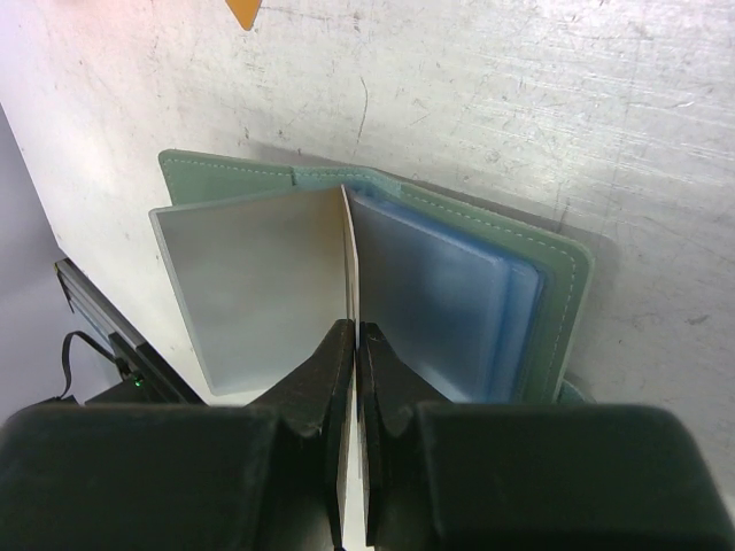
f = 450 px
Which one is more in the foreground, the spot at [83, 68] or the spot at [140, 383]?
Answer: the spot at [83, 68]
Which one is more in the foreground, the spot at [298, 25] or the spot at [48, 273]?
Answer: the spot at [298, 25]
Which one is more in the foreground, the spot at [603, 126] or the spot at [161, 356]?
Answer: the spot at [603, 126]
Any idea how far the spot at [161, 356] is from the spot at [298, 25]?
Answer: 42.2 cm
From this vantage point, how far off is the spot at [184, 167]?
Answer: 16.7 cm
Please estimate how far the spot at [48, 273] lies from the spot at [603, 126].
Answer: 75.0 cm
